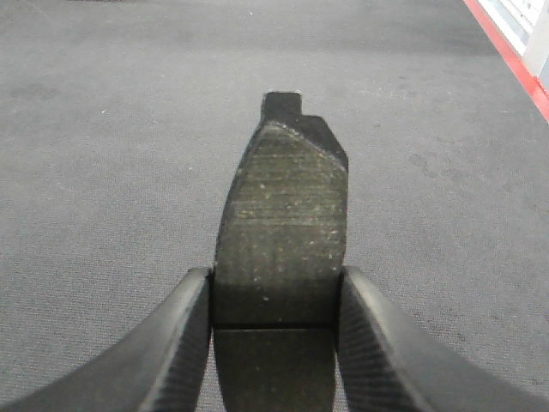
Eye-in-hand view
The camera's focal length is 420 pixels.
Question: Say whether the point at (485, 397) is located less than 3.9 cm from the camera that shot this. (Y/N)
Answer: N

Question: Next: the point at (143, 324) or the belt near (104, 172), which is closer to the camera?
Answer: the point at (143, 324)

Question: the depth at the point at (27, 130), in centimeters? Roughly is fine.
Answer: 56 cm

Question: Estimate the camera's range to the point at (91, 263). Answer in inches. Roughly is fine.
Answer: 16 in

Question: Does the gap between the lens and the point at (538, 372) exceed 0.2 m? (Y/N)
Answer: Y

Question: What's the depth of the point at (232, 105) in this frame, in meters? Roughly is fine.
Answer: 0.61 m

